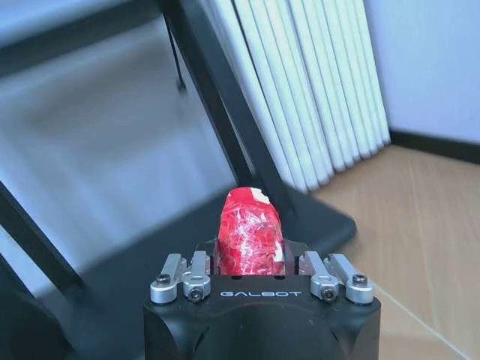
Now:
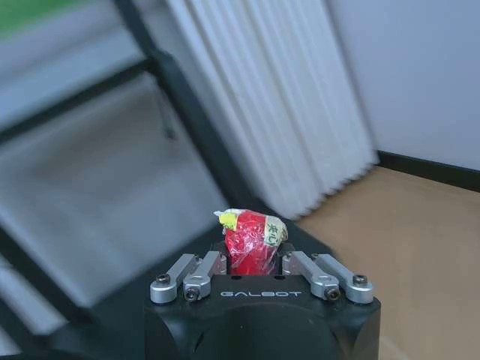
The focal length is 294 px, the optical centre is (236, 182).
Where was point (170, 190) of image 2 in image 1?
[173, 154]
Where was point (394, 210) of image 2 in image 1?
[411, 187]
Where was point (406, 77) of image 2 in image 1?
[435, 44]
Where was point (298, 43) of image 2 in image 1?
out of view
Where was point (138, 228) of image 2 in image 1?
[136, 192]
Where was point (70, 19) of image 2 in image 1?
out of view
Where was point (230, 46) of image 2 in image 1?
out of view
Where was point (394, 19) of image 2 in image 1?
out of view
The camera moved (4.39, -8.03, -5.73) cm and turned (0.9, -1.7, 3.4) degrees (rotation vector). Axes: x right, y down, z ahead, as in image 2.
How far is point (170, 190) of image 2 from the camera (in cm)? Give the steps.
Same point in image 1: (173, 154)
Lens distortion: small
Corrected for the turn = (173, 154) rotated by (-0.9, 1.7, -3.4) degrees = (181, 162)
Shift in y = 162 - 190 = -28 px
Pixels from centre = 162 - 182 = -20 px
Depth = (focal length * move down - pixels from centre * move ahead) / shift = (294 * (-8.03) - (-20) * (-5.73)) / (-28) = (-2360.82 - 114.6) / (-28) = -2475.42 / (-28) = 88.4 cm
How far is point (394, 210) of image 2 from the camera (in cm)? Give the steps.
Same point in image 1: (411, 187)
Lens distortion: small
Corrected for the turn = (411, 187) rotated by (-0.9, 1.7, -3.4) degrees = (423, 181)
Shift in x = 423 - 394 = 29 px
Pixels from centre = 423 - 236 = 187 px
Depth = (focal length * move right - pixels from centre * move ahead) / shift = (294 * 4.39 - 187 * (-5.73)) / 29 = (1290.66 - (-1071.51)) / 29 = 2362.17 / 29 = 81.5 cm
